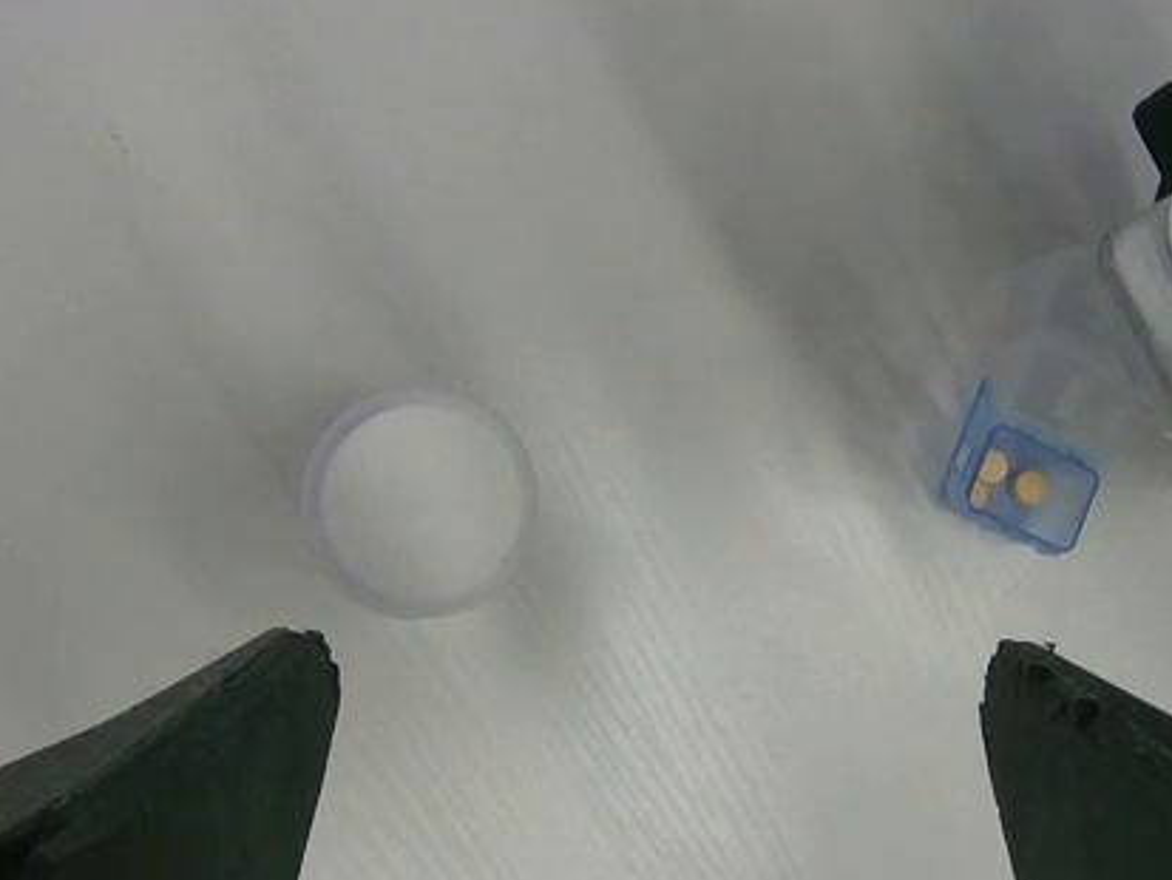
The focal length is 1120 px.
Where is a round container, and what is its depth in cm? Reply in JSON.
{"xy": [418, 501], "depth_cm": 21.3}
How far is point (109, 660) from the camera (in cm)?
28.2
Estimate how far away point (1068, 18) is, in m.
0.346
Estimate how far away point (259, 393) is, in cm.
29.0
